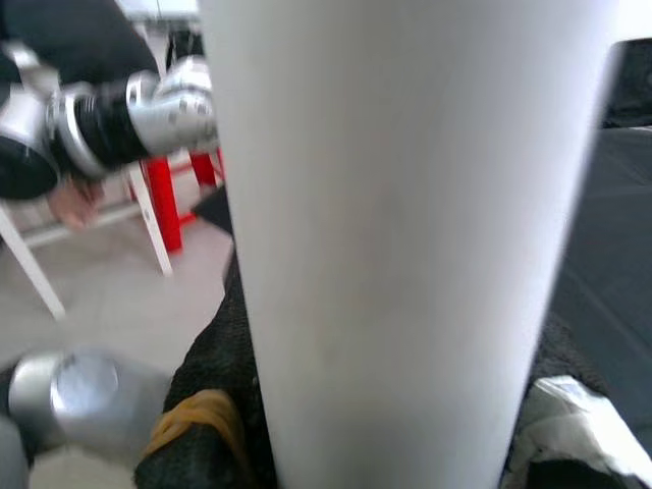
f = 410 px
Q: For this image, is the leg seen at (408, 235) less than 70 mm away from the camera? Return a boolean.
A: true
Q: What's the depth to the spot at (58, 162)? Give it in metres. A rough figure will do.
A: 0.29 m
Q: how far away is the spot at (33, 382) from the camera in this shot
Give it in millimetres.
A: 312 mm
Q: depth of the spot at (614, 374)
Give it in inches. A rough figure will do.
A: 11 in
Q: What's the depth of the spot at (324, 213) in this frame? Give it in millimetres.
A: 51 mm
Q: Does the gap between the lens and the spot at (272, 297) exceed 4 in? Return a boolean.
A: false
